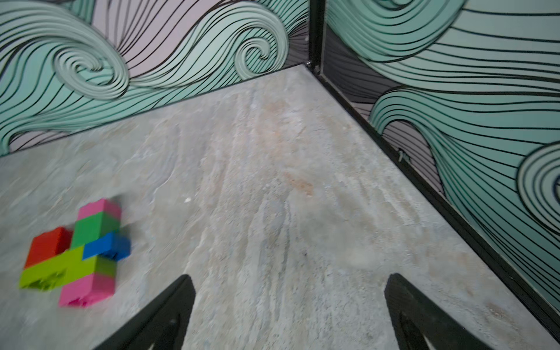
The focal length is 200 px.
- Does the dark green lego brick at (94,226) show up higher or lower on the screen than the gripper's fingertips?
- higher
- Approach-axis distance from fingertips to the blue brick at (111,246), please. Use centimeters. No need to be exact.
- about 11cm
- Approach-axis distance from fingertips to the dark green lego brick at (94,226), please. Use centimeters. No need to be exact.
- about 13cm
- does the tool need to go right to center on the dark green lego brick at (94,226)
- no
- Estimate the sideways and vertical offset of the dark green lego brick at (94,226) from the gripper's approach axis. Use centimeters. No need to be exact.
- left 25cm, then down 8cm
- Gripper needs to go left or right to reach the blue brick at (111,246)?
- left
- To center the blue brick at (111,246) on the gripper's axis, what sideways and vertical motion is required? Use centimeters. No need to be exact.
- left 21cm, then down 10cm
